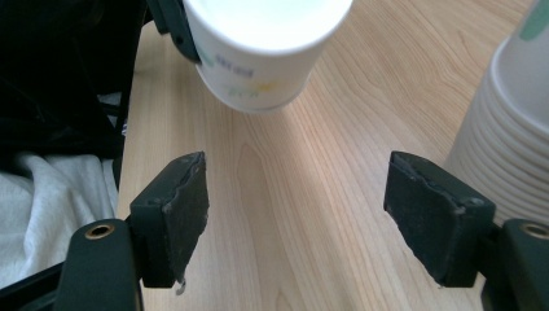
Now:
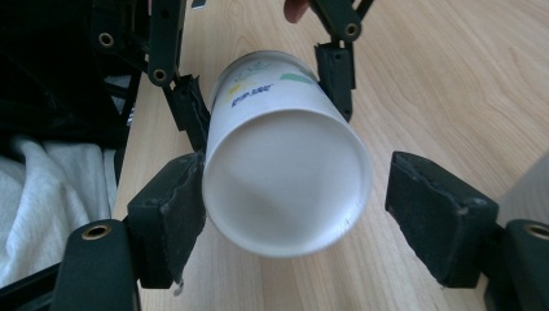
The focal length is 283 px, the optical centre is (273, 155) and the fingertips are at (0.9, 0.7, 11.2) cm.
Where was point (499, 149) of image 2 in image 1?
[451, 118]
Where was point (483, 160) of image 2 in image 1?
[439, 128]
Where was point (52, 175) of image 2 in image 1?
[59, 182]
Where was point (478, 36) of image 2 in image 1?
[431, 24]
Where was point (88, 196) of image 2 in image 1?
[92, 201]
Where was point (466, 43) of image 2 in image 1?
[422, 30]
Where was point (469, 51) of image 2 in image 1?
[424, 37]
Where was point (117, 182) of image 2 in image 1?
[117, 186]
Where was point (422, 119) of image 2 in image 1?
[386, 99]
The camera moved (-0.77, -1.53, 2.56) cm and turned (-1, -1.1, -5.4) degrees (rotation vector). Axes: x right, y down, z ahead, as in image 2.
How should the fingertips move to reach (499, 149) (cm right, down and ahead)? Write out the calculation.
Match in image 1: (451, 118)
Lens distortion: small
With the camera's turn undone = (451, 118) rotated by (1, 1.1, 5.4) degrees = (462, 130)
Disparity in x = 462 - 499 = -37 px
Pixels from centre = 462 - 273 = 189 px
Depth = (focal length * move right - pixels from centre * move ahead) / disparity = (283 * (-0.77) - 189 * 2.56) / (-37) = (-217.91 - 483.84) / (-37) = -701.75 / (-37) = 19.0 cm
Right of the camera = (x - centre x) * depth / focal length = (499 - 273) * 19.0 / 283 = 15.2 cm
Down from the camera = (y - centre y) * depth / focal length = (149 - 155) * 19.0 / 283 = -0.4 cm
From the fingertips = (right, down, depth) - fingertips = (15.2, -0.4, 19.0) - (0.9, 0.7, 11.2) = (14.3, -1.1, 7.8) cm
Would closing now pinch that exact spot? no
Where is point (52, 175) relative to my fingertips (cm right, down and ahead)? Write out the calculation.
Match in image 1: (59, 182)
Lens distortion: small
With the camera's turn undone = (59, 182) rotated by (1, 1.1, 5.4) degrees = (66, 157)
Disparity in y = 157 - 175 = -18 px
Pixels from centre = 157 - 155 = 2 px
Depth = (focal length * move down - pixels from centre * move ahead) / disparity = (283 * (-1.53) - 2 * 2.56) / (-18) = (-432.99 - 5.12) / (-18) = -438.11 / (-18) = 24.3 cm
Right of the camera ≈ -19.3 cm
Down from the camera ≈ 1.8 cm
From the fingertips = (right, down, depth) - fingertips = (-19.3, 1.8, 24.3) - (0.9, 0.7, 11.2) = (-20.2, 1.1, 13.1) cm
Would closing now pinch that exact spot? no
